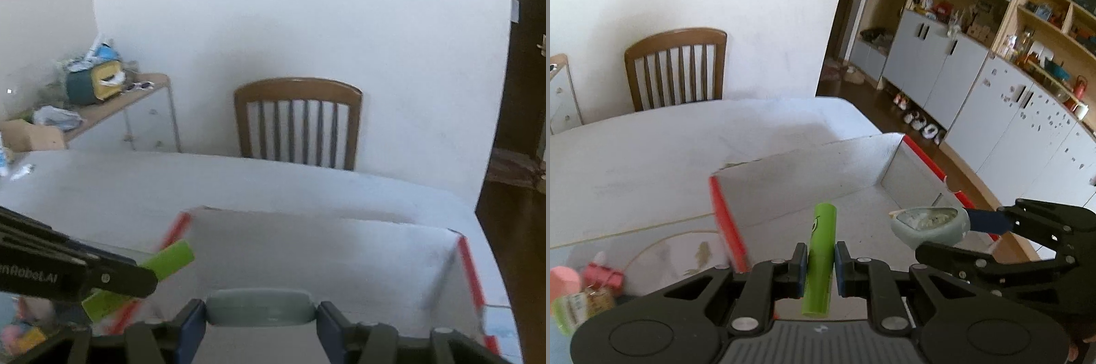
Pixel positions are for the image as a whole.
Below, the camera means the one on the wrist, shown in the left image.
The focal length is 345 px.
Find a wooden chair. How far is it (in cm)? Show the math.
Location: (298, 121)
Opposite edges: (234, 112), (359, 127)
Apparent span = √((359 - 234)² + (127 - 112)²) = 126 px
True span ≈ 44.8 cm
Depth = focal length × true span / apparent span = 345 × 44.8 / 126 = 122.7 cm
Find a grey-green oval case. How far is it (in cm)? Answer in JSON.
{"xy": [260, 307], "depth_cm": 12.9}
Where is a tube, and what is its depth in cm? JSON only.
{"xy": [169, 261], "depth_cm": 20.7}
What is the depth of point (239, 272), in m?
0.374
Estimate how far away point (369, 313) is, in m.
0.352
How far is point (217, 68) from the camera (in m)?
1.199
